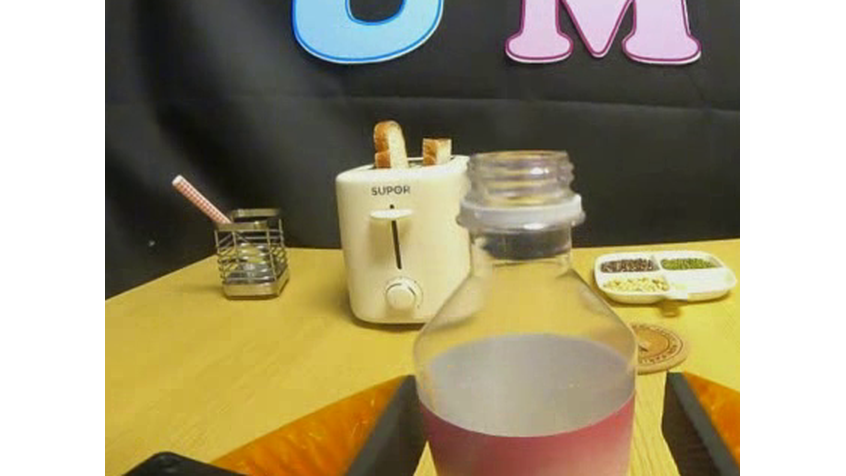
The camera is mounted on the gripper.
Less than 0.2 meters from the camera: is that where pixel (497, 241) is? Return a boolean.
True
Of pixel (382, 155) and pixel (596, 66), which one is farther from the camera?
pixel (596, 66)
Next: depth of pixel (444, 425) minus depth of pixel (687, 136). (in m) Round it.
-0.56
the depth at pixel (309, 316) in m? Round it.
0.50
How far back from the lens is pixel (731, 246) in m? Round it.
0.57
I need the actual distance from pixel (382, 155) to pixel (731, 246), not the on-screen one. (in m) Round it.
0.48
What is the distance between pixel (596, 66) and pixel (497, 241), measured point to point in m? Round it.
0.68
